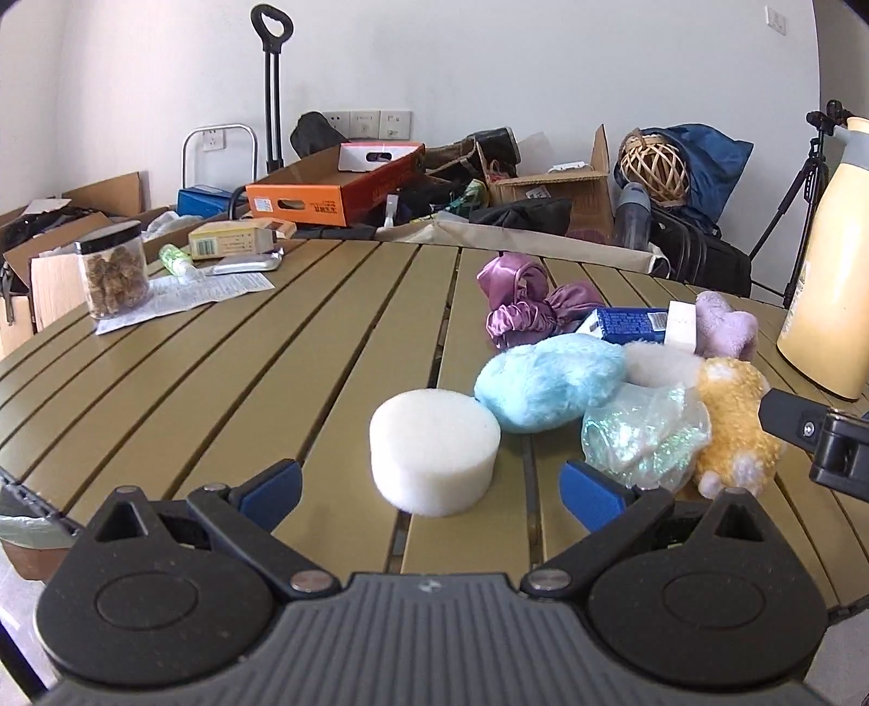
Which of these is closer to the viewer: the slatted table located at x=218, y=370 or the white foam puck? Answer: the white foam puck
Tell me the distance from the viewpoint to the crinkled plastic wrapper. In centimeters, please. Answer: 15.9 cm
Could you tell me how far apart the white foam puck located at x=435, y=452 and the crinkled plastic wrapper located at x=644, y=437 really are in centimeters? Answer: 9.3 cm
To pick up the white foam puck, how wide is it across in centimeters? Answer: 5.8 cm
